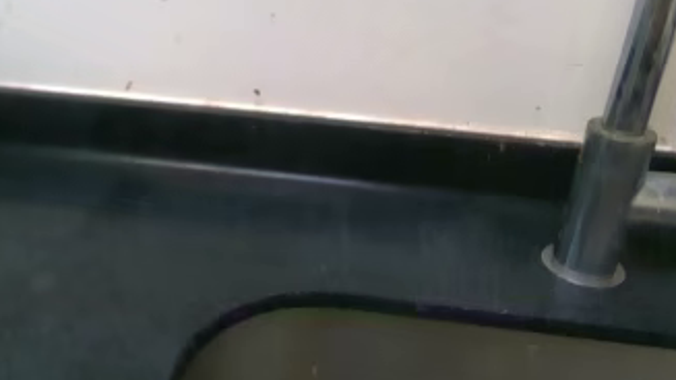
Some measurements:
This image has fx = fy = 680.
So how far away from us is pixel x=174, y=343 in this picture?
It's roughly 34 cm from the lens.
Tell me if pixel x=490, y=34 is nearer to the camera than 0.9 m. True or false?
true
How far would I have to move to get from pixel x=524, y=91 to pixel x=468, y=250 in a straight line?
Estimated: 14 cm.
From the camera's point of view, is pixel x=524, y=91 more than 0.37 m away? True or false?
true
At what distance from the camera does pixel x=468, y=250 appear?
I'd say 43 cm.
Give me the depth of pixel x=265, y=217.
It's 45 cm away.
